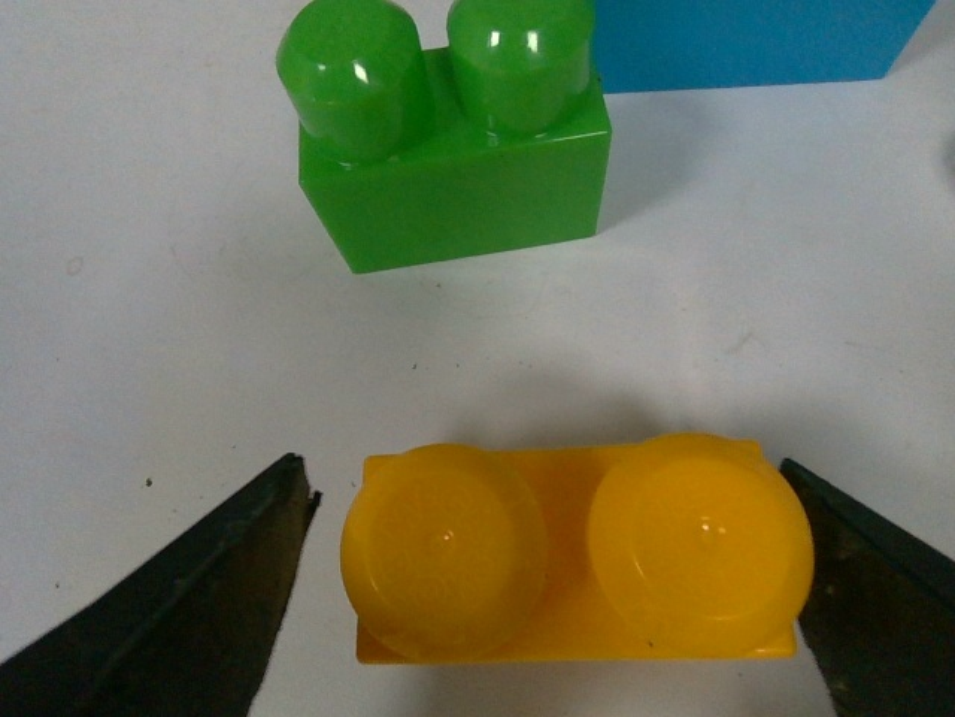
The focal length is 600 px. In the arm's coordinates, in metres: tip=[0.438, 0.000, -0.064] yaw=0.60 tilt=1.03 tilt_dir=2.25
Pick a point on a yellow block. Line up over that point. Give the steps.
Yellow block: at (575, 553)
Spot straight below the gripper: (535, 475)
Gap right in the image ≈ 0.005 m
Gap up in the image ≈ -0.016 m
Image right, in the arm's axes = (cos(yaw), sin(yaw)) = (cos(0.60), sin(0.60)) = (0.825, 0.565)
Image up, in the arm's axes = (-sin(yaw), cos(yaw)) = (-0.565, 0.825)
Move = gap right × image right + gap up × image up = 0.005 × (0.825, 0.565) + (-0.016) × (-0.565, 0.825) = (0.013, -0.010) m
New position = tip + move = (0.438, 0.000) + (0.013, -0.010) = (0.451, -0.010) m
Length of the move = √(0.013² + (-0.010)²) = 0.016 m
Already lined up (within 0.02 m)? 0.016 < 0.02, so yes
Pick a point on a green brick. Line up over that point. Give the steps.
Green brick: at (452, 144)
Spot straight below the gripper: (535, 475)
Gap right in the image ≈ -0.013 m
Gap up in the image ≈ 0.059 m
Image right, in the arm's axes = (cos(yaw), sin(yaw)) = (cos(0.60), sin(0.60)) = (0.825, 0.565)
Image up, in the arm's axes = (-sin(yaw), cos(yaw)) = (-0.565, 0.825)
Move = gap right × image right + gap up × image up = -0.013 × (0.825, 0.565) + 0.059 × (-0.565, 0.825) = (-0.044, 0.041) m
New position = tip + move = (0.438, 0.000) + (-0.044, 0.041) = (0.394, 0.041) m
Length of the move = √((-0.044)² + 0.041²) = 0.060 m
Already lined up (within 0.02 m)? 0.060 ≥ 0.02, so no
